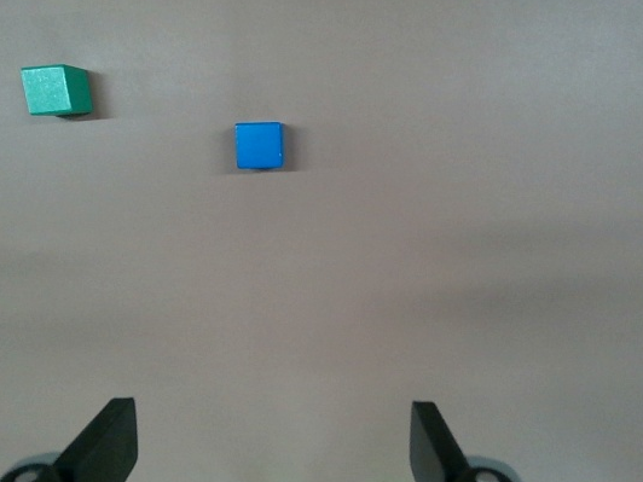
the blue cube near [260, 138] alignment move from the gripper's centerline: 39 millimeters to the left and 132 millimeters up.
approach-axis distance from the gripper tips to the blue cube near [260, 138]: 360 millimeters.
